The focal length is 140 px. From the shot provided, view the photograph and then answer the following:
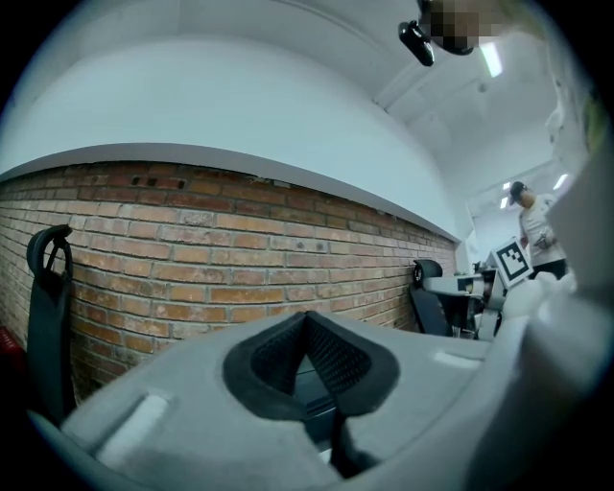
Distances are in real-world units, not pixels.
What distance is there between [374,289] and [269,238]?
21.98 inches

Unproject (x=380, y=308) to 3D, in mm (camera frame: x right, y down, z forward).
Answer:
(377, 335, 662)

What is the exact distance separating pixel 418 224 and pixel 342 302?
2.982ft

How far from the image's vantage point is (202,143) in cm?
30.8

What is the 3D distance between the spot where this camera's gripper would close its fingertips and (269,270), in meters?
0.382

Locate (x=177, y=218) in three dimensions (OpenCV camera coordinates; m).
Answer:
(-0.407, -0.079, 0.365)

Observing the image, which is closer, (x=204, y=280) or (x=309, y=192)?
(x=204, y=280)

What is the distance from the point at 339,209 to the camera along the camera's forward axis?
66.3cm

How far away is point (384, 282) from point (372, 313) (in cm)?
17.9

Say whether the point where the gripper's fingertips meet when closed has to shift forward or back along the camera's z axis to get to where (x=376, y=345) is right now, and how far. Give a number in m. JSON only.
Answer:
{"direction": "back", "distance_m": 0.050}

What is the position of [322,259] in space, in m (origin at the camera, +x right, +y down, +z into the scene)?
(0.062, 0.064, 0.568)

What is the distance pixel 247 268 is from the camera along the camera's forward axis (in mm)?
440

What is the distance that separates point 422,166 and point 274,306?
1814 mm

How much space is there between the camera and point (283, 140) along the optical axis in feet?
1.412

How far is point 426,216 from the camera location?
86.4 centimetres

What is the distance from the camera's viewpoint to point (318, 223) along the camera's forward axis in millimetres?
595

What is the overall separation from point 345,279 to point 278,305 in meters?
0.302

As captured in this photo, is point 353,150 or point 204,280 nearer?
point 204,280

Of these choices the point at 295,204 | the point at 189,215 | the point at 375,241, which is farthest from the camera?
the point at 375,241

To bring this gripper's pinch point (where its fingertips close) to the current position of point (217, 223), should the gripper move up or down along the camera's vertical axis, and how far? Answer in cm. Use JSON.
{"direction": "up", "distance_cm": 11.6}

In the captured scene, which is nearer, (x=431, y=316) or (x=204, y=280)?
(x=204, y=280)

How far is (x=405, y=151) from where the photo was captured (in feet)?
3.278

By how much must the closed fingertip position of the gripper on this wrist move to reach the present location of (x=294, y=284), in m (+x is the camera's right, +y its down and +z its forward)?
(-0.054, 0.091, 0.385)

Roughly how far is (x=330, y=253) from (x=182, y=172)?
644 mm

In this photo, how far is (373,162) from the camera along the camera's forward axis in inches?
26.00

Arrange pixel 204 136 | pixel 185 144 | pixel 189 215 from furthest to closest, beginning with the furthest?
pixel 189 215 > pixel 204 136 > pixel 185 144

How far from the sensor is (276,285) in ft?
1.538
